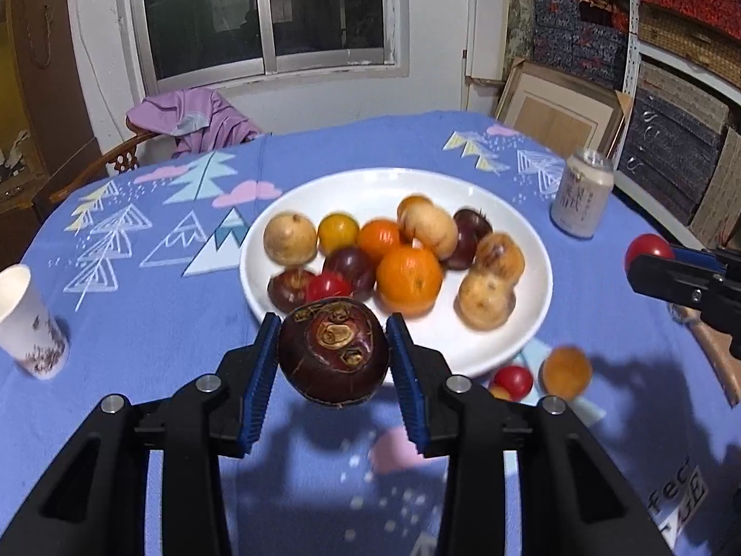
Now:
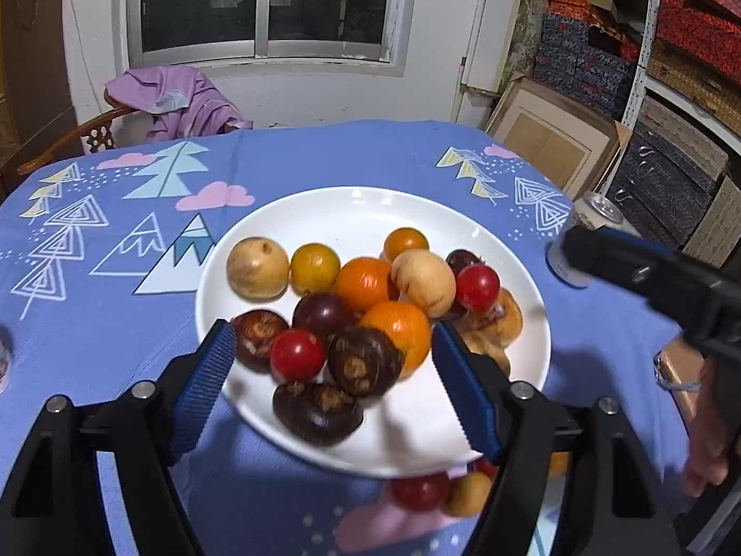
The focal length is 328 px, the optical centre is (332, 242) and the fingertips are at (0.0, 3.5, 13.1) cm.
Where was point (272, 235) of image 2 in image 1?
[299, 210]
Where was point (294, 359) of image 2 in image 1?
[324, 294]
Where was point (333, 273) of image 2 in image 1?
[354, 233]
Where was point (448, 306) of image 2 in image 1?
[453, 247]
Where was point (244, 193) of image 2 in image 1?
[272, 187]
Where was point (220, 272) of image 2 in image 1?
[258, 247]
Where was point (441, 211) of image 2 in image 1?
[447, 182]
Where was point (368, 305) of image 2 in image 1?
[385, 252]
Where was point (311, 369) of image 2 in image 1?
[339, 301]
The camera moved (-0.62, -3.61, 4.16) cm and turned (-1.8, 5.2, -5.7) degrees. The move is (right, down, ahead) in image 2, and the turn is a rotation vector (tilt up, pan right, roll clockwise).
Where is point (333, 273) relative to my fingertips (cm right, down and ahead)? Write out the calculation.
Same point in image 1: (354, 233)
Lens distortion: small
Corrected for the turn = (354, 233) rotated by (1.8, -5.2, 5.7) degrees = (326, 223)
Parallax in y = 223 - 273 = -50 px
Pixels from centre = 223 - 242 = -19 px
Depth = (focal length * move down - pixels from centre * move ahead) / parallax = (328 * (-3.61) - (-19) * 4.16) / (-50) = (-1184.08 - (-79.04)) / (-50) = -1105.04 / (-50) = 22.1 cm
Right of the camera = (x - centre x) * depth / focal length = (333 - 332) * 22.1 / 328 = 0.1 cm
Down from the camera = (y - centre y) * depth / focal length = (273 - 242) * 22.1 / 328 = 2.1 cm
Offset = (right, down, depth) - fingertips = (0.1, 2.1, 22.1) - (0.0, 3.5, 13.1) = (0.1, -1.4, 9.0) cm
Is that point where the fingertips would close? no
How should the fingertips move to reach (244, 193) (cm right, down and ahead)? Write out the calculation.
Same point in image 1: (272, 187)
Lens distortion: small
Corrected for the turn = (272, 187) rotated by (1.8, -5.2, 5.7) degrees = (247, 168)
Parallax in y = 168 - 193 = -25 px
Pixels from centre = 168 - 242 = -74 px
Depth = (focal length * move down - pixels from centre * move ahead) / parallax = (328 * (-3.61) - (-74) * 4.16) / (-25) = (-1184.08 - (-307.84)) / (-25) = -876.24 / (-25) = 35.0 cm
Right of the camera ≈ -9.7 cm
Down from the camera ≈ -5.4 cm
Offset = (right, down, depth) - fingertips = (-9.7, -5.4, 35.0) - (0.0, 3.5, 13.1) = (-9.7, -8.9, 21.9) cm
Is that point where the fingertips would close? no
